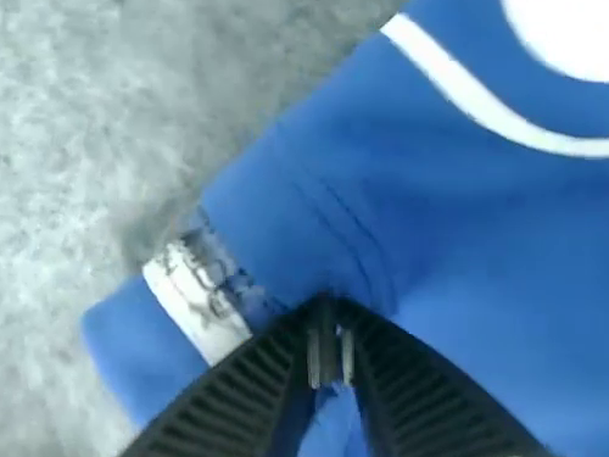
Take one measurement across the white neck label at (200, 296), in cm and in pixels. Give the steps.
Physical size ≈ 1.3 cm
Edge pixels: (173, 319), (221, 280)
Apparent size = √((221 - 173)² + (319 - 280)²) = 62 px
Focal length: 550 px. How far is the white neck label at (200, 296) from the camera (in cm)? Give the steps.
Depth = focal length · physical size / apparent size = 550 · 1.3 / 62 = 11.5 cm
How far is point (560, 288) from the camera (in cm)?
12.1
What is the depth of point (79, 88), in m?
0.123
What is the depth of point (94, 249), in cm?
13.3
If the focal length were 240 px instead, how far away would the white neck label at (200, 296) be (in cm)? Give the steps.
Depth = focal length · physical size / apparent size = 240 · 1.3 / 62 = 5.0 cm
